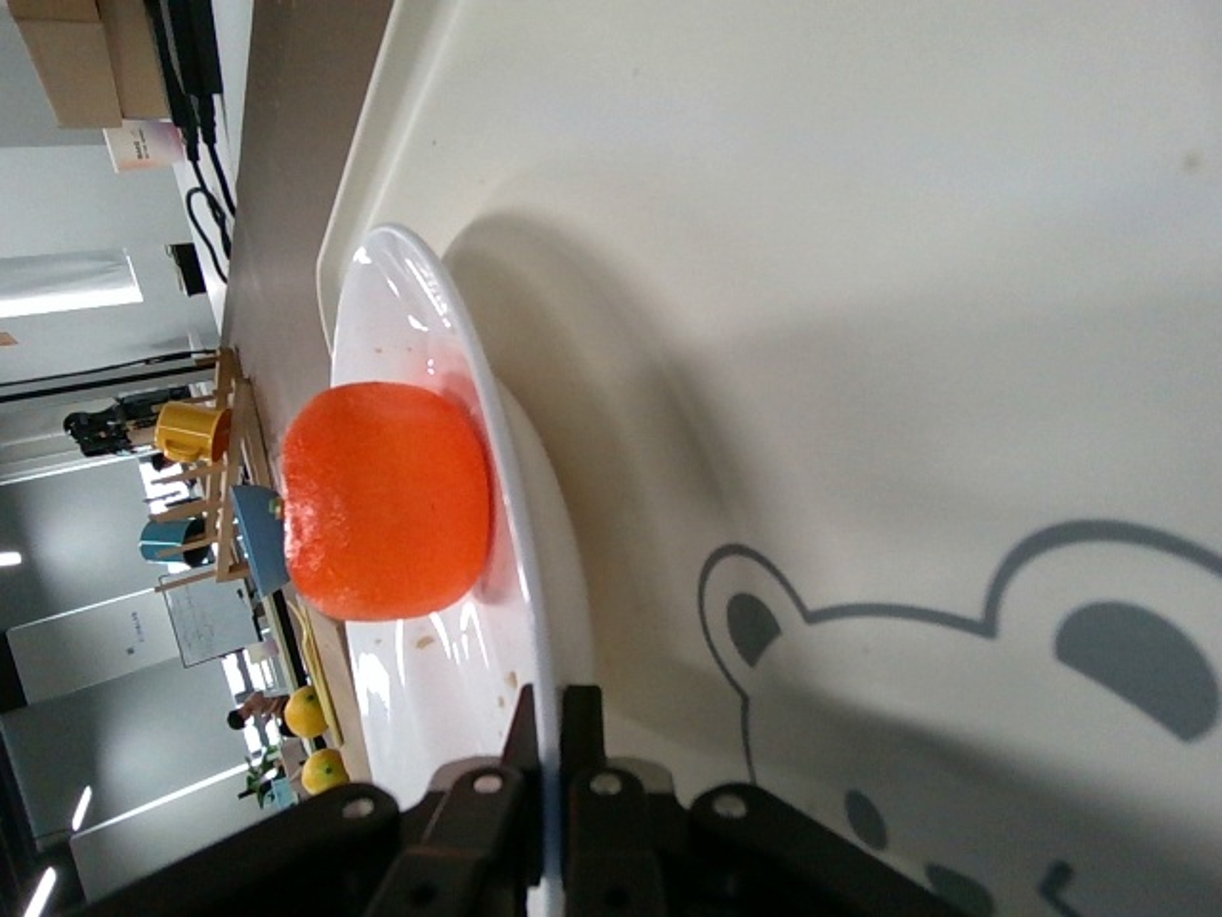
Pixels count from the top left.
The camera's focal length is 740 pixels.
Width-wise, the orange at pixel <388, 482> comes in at 2 inches.
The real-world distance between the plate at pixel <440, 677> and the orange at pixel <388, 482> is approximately 4 inches.
